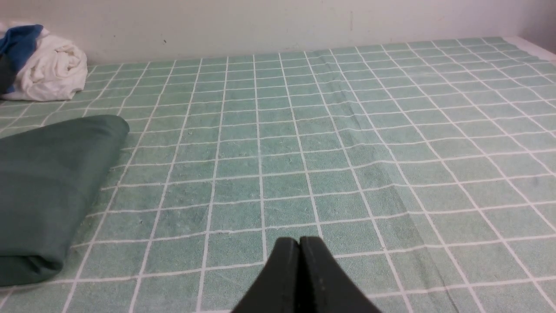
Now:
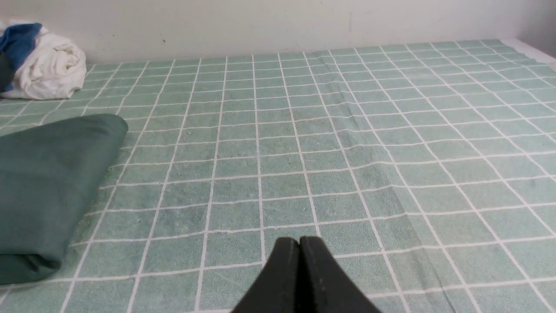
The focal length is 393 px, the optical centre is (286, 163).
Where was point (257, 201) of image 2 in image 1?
[258, 201]
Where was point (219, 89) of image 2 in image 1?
[220, 89]
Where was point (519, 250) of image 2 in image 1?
[522, 248]
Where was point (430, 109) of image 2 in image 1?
[431, 108]
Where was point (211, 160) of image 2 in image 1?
[212, 160]
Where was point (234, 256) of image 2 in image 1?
[235, 256]
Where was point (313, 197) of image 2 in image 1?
[315, 197]
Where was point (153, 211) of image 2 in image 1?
[154, 212]
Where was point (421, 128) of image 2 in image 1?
[422, 126]
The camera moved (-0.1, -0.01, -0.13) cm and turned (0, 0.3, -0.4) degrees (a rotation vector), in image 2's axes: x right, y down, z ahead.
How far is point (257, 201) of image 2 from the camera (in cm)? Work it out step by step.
Same point in image 1: (258, 201)
Lens distortion: small
With the camera's turn undone = (258, 201) rotated by (0, -0.3, 0.4) degrees = (256, 201)
Disparity in x = 256 − 257 = -1 px, too small to triangulate
Depth ≈ 38.0 cm
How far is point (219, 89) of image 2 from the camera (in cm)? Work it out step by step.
Same point in image 1: (220, 89)
Lens distortion: small
With the camera's turn undone = (220, 89) rotated by (0, -0.3, 0.4) degrees = (218, 88)
Disparity in x = 218 − 219 = -1 px, too small to triangulate
Depth ≈ 61.2 cm
